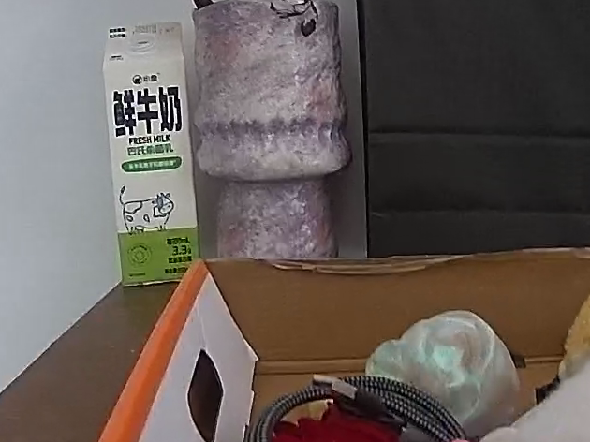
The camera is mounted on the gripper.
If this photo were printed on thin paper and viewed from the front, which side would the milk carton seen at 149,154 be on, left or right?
left

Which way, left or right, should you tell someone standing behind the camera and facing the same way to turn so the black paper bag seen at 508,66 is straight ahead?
right

